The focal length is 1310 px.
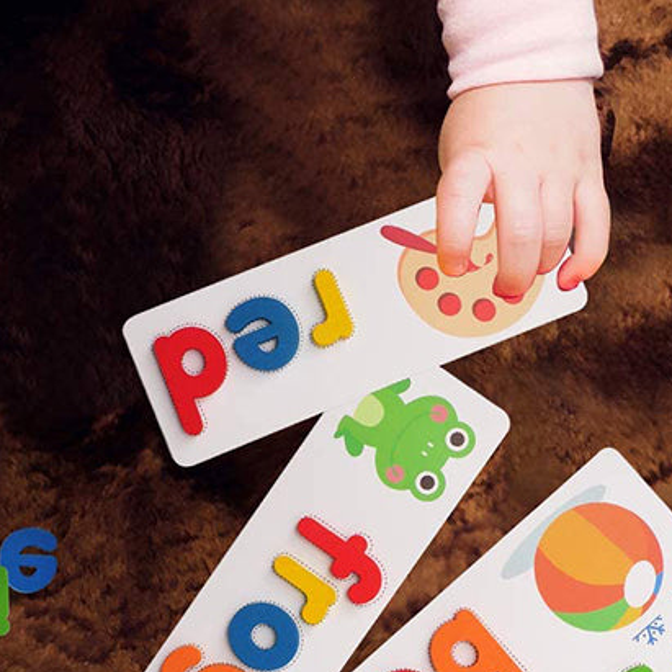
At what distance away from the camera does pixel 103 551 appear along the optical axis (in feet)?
2.37

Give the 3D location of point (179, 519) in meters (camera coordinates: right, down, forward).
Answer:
(-0.09, 0.10, 0.73)

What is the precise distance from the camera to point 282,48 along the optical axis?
0.78 meters

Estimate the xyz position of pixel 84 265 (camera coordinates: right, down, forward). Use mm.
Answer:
(-144, -40, 745)

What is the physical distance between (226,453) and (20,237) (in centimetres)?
17

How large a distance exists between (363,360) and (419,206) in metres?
0.10

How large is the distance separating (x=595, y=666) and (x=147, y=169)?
38 centimetres

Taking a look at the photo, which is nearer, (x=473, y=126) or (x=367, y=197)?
(x=473, y=126)

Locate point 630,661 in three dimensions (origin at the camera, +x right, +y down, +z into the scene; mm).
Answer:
(165, 182, 742)

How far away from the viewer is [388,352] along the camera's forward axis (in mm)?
753

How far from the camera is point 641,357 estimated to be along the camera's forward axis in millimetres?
773

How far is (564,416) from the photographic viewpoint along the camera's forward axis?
0.77m

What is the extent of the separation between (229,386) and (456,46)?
23 cm

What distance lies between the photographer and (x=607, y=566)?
75 cm

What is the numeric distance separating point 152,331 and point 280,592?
164 mm

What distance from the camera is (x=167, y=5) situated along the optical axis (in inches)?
30.2

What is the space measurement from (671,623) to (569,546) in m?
0.07

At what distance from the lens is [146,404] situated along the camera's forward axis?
0.74 m

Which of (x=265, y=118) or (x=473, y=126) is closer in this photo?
(x=473, y=126)

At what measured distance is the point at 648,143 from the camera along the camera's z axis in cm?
79
